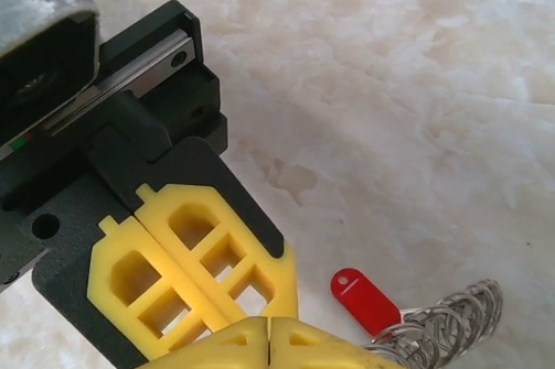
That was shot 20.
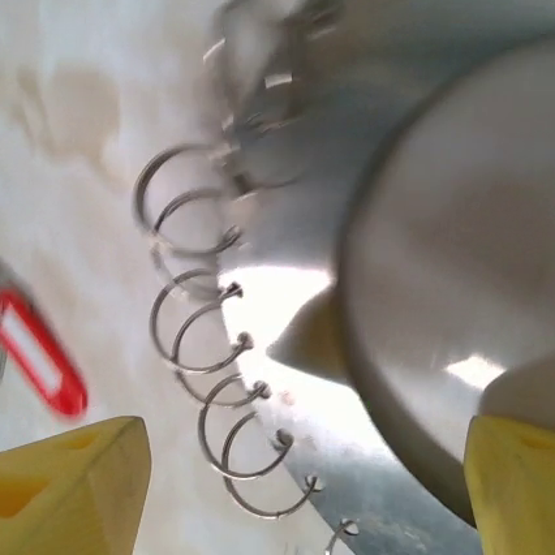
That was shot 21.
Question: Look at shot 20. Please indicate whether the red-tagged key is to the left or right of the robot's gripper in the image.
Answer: right

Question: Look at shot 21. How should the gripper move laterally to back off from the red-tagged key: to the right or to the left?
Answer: right

